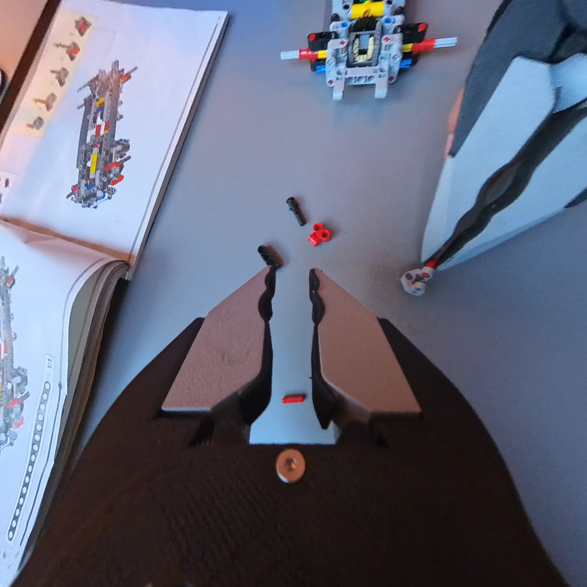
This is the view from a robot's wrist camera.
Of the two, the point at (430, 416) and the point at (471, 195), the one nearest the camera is the point at (430, 416).
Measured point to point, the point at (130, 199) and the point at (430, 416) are 10.6 inches apart.
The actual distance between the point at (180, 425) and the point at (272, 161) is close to 8.3 inches.
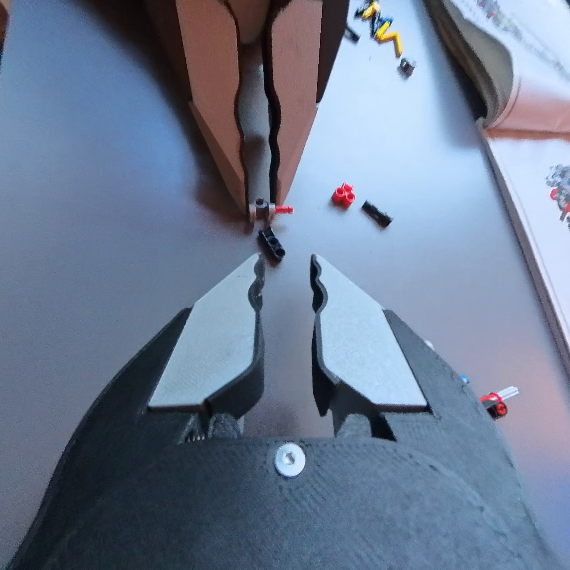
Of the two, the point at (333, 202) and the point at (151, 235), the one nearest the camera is the point at (151, 235).
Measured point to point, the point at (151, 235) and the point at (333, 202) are 4.8 inches apart.
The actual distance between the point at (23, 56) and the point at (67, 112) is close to 2.0 inches.
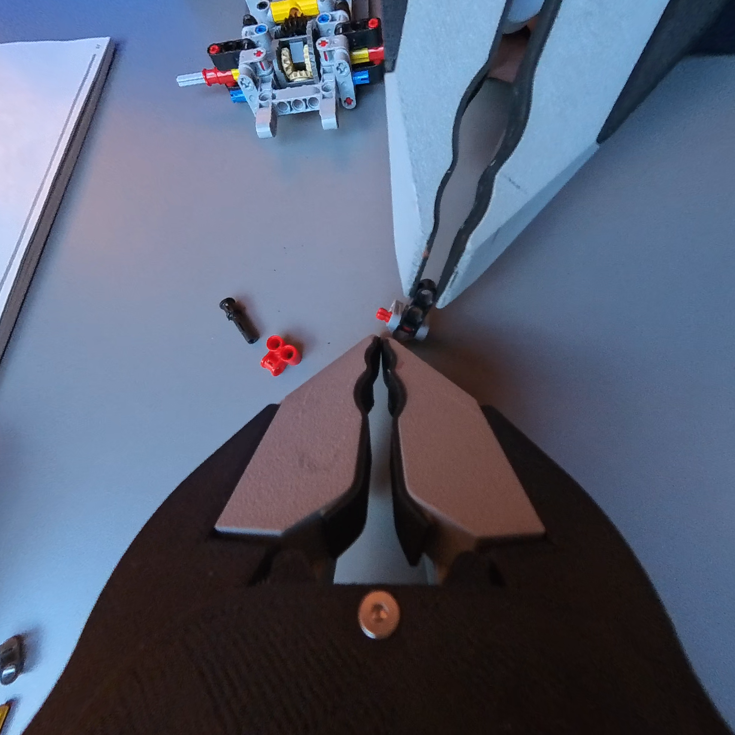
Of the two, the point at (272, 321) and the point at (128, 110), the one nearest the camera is the point at (272, 321).
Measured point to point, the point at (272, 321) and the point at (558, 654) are 6.0 inches apart.
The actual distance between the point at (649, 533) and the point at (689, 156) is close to 6.6 inches.
